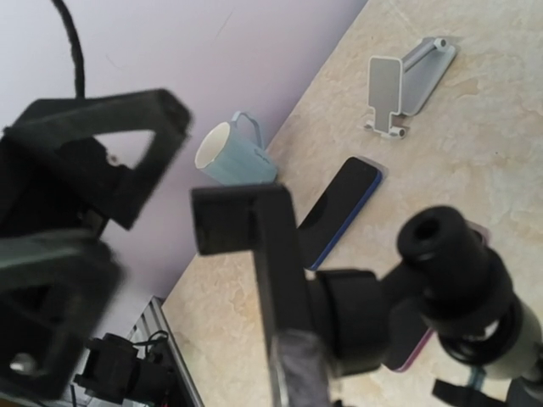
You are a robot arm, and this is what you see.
Input: Straight-line distance, the spot at pixel x=207, y=345 to the spot at pixel x=333, y=33 in mm? Format: JSON
Output: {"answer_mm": 604}
Input: In this image, which is closer: the spot at pixel x=207, y=345 or the spot at pixel x=333, y=33? Format: JSON
Output: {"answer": "spot at pixel x=207, y=345"}
Input: How far away does the spot at pixel x=122, y=330 sit from the point where this was shot in mm? Format: JSON
Output: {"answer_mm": 805}
Input: How far does the spot at pixel x=122, y=330 sit from the spot at pixel x=355, y=242 in mm? Format: JSON
Output: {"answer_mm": 541}
Input: In terms of distance from the camera, does the spot at pixel x=121, y=147 exceed the spot at pixel x=112, y=218? Format: JSON
Output: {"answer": true}
Input: depth of the spot at pixel x=58, y=343
[mm] Format: JSON
Output: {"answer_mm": 121}
